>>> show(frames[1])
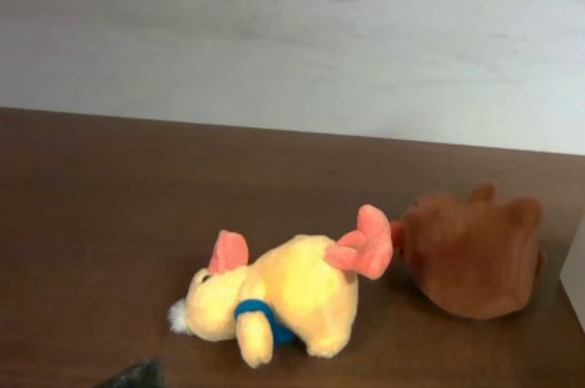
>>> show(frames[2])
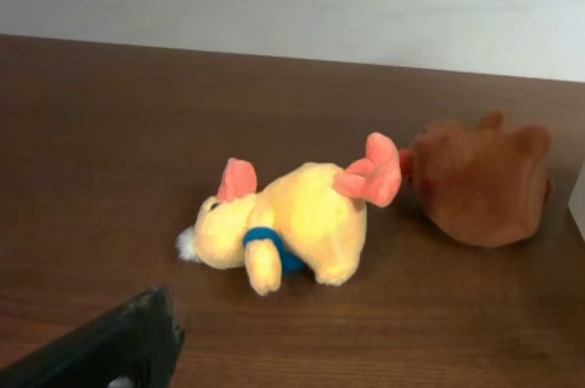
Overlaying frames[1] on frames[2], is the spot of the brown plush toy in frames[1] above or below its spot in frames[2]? below
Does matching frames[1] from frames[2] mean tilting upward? yes
